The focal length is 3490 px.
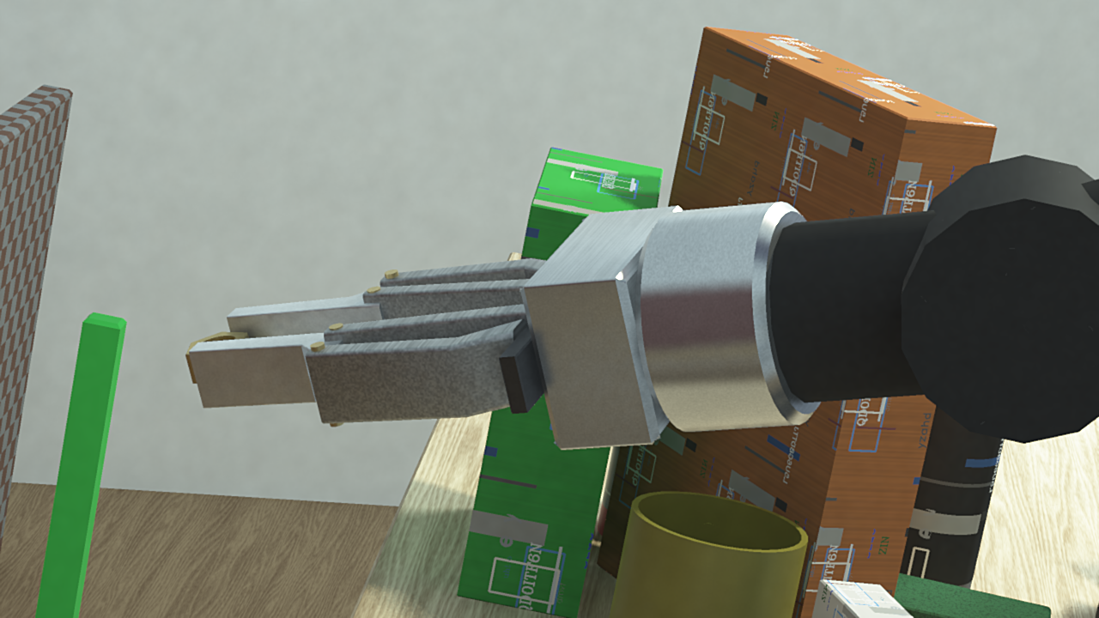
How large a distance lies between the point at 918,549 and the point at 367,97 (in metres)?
3.086

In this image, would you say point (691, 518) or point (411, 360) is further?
point (691, 518)

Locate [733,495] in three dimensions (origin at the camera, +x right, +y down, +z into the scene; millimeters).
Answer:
(90, 91, 1702)

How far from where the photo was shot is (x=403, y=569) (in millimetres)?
1749

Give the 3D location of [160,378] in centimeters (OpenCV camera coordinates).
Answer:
(-54.1, 9.6, 486.6)

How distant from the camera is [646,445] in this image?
69.98 inches

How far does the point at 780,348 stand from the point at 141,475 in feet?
12.868

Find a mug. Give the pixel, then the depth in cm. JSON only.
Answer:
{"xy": [703, 569], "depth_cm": 158.0}

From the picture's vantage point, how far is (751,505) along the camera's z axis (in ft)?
5.420

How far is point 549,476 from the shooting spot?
1.706 metres

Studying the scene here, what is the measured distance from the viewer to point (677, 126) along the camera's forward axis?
5.049 meters

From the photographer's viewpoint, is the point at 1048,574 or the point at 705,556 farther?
the point at 1048,574

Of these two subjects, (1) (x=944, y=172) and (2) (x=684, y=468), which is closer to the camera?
(1) (x=944, y=172)

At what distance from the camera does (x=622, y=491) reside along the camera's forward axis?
5.893ft

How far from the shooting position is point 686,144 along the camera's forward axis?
1759 mm

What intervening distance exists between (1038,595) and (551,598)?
33.0cm

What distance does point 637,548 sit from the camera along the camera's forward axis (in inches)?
62.98

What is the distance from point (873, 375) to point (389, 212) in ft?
12.823
